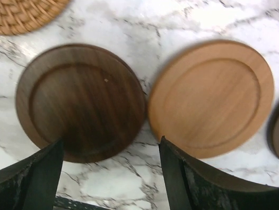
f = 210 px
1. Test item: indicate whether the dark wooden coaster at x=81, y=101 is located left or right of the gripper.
Left
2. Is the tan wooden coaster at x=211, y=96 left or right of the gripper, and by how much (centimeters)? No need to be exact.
7 cm right
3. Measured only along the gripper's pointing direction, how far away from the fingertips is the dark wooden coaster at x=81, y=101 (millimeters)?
19 mm
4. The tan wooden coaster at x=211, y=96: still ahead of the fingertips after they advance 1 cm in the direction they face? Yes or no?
Yes
